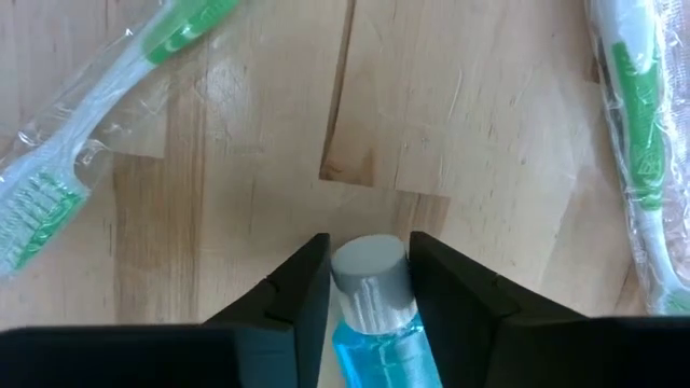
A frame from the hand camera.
Input: Not the length, the width: how wide is the white cap?
(A) 12.9cm
(B) 3.7cm
(C) 6.9cm
(D) 2.0cm
Output: D
Input: How far is it from the white cap at (x=370, y=269) over to the green-and-white toothbrush at (x=44, y=194)?
(A) 4.0cm
(B) 8.6cm
(C) 18.2cm
(D) 38.5cm
Output: B
